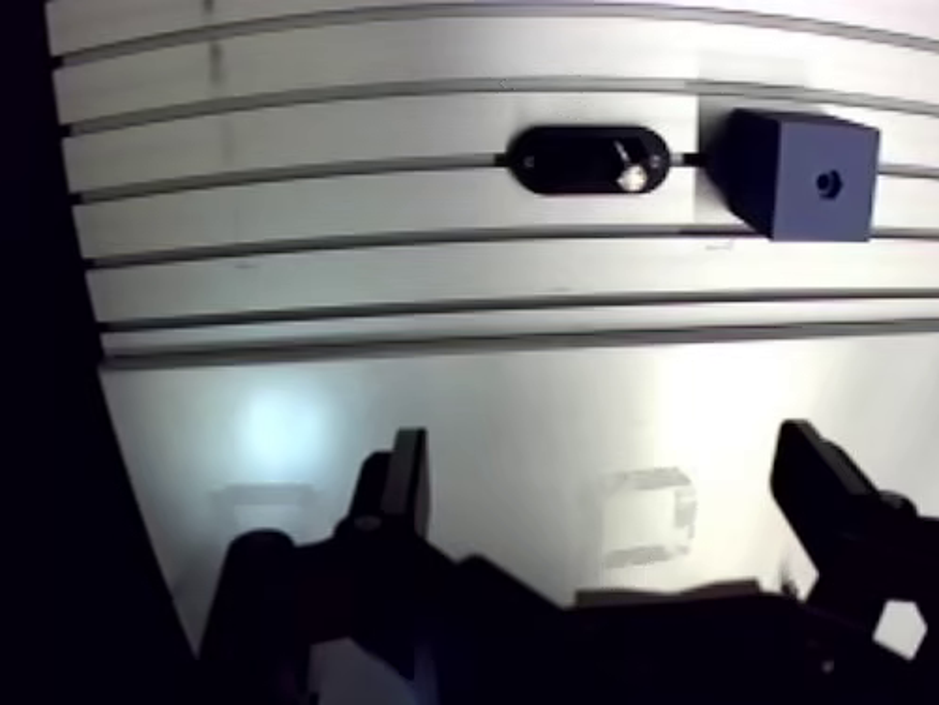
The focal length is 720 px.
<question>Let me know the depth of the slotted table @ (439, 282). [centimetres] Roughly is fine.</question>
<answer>49</answer>
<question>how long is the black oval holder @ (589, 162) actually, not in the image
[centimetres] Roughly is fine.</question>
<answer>11</answer>
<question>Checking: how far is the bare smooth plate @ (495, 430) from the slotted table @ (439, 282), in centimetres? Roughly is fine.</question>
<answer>12</answer>
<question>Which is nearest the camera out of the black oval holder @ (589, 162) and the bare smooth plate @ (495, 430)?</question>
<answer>black oval holder</answer>
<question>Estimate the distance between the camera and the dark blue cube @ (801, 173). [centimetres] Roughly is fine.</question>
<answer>39</answer>
